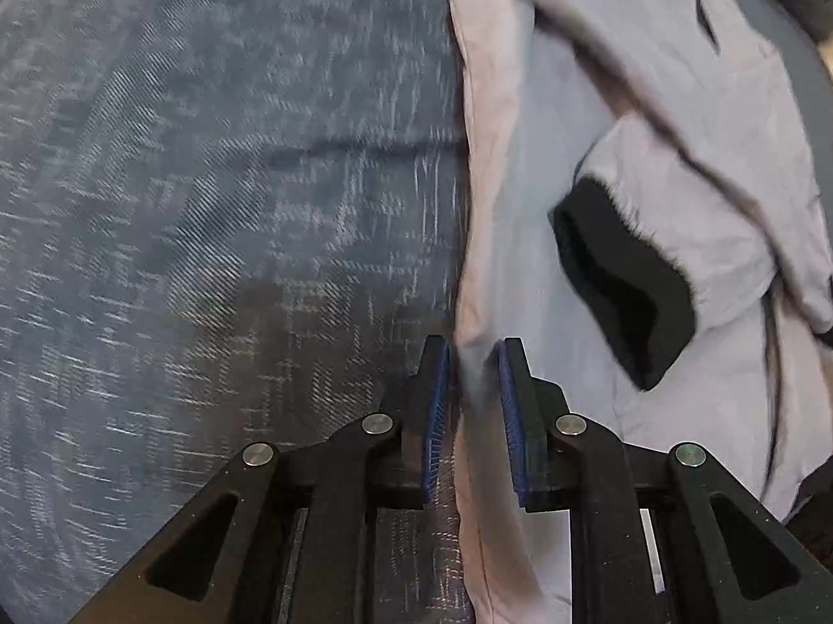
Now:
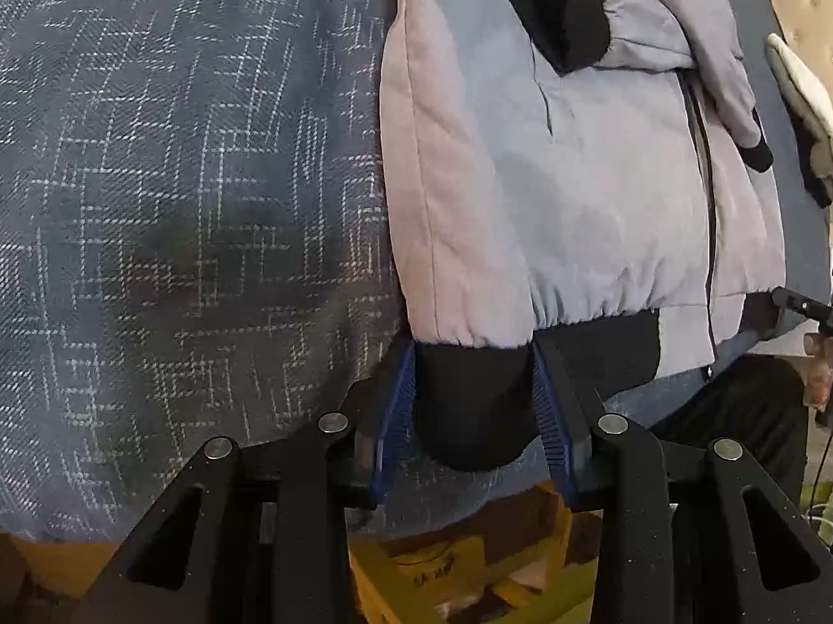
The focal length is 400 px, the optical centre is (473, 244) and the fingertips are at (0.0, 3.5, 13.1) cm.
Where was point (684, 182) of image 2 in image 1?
[750, 421]
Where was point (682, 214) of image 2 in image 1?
[744, 452]
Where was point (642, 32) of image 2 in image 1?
[729, 298]
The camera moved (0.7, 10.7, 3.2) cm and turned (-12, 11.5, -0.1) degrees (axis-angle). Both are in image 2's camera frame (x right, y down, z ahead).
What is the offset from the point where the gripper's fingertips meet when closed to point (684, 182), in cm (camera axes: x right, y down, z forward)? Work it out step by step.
In image 1: (750, 421)
Lens distortion: too large to triangulate
Depth ≈ 20.9 cm
Right of the camera ≈ 12.4 cm
Down from the camera ≈ -3.7 cm
Offset = (right, down, depth) − fingertips = (12.4, -3.7, 20.9) − (0.0, 3.5, 13.1) = (12.4, -7.2, 7.8) cm
Between the fingers? no
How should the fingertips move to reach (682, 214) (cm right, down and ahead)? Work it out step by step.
In image 1: (744, 452)
Lens distortion: too large to triangulate
Depth ≈ 19.9 cm
Right of the camera ≈ 11.6 cm
Down from the camera ≈ -1.7 cm
Offset = (right, down, depth) − fingertips = (11.6, -1.7, 19.9) − (0.0, 3.5, 13.1) = (11.6, -5.2, 6.8) cm
Between the fingers? no
